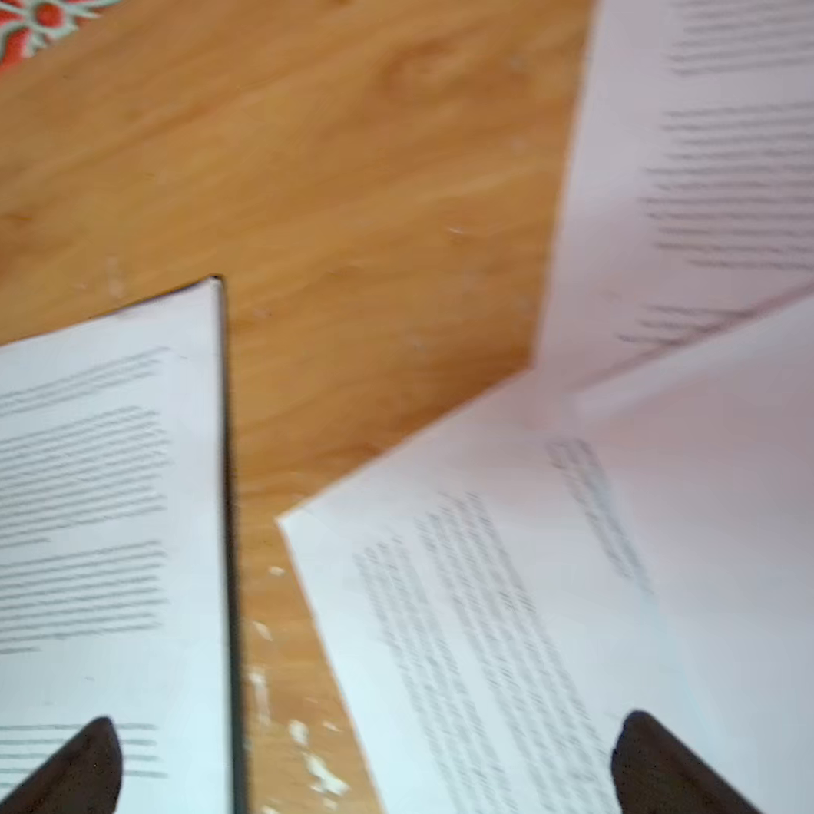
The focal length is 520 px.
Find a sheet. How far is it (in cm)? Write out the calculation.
Position in the image: (468, 567)
Edge pixels: (355, 728), (655, 620)
Apparent size = √((655 - 355)² + (728 - 620)²) = 319 px
Physical size ≈ 12.6 cm
Distance from the camera = focal length × physical size / apparent size = 520 × 12.6 / 319 = 20.5 cm
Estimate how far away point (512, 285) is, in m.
0.232
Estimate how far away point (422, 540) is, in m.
0.224
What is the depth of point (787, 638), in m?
0.175
